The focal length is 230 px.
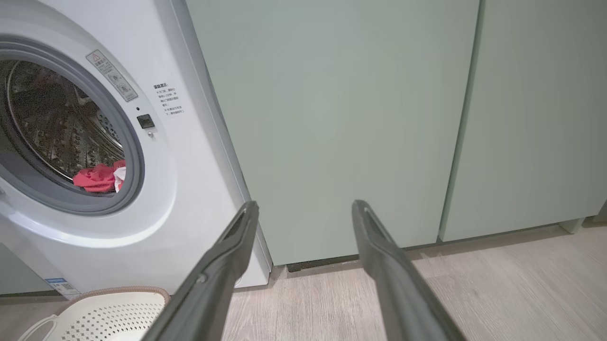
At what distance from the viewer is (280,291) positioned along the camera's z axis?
2.161 feet

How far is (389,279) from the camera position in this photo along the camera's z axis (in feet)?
0.234

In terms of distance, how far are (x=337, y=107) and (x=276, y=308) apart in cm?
52.3

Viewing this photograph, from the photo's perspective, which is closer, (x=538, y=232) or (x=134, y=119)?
(x=134, y=119)

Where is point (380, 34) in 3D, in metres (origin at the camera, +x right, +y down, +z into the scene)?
(0.116, -0.240, 0.350)

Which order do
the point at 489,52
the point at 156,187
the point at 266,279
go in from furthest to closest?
the point at 266,279
the point at 156,187
the point at 489,52

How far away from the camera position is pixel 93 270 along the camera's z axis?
588 millimetres

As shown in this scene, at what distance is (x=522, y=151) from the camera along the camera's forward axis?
47.0 cm

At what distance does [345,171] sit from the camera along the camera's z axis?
0.475 metres

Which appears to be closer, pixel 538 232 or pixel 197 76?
pixel 197 76

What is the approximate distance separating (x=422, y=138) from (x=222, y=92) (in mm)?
375

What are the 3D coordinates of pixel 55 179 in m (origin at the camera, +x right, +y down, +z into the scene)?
(-0.610, -0.028, 0.537)

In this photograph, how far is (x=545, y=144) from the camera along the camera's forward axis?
463mm

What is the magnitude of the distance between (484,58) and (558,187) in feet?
1.325

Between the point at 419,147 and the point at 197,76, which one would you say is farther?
the point at 419,147

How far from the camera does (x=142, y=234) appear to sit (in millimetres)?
535

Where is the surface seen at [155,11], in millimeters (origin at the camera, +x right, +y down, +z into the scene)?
(-206, -249, 307)

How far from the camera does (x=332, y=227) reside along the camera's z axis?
55.4 cm

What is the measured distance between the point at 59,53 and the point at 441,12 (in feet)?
1.976

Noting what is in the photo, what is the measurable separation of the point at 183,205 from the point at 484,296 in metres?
0.733

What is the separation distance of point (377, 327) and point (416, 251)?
27.2 cm

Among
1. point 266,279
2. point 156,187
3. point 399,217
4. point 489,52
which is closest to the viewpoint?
point 489,52

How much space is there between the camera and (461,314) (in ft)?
1.736
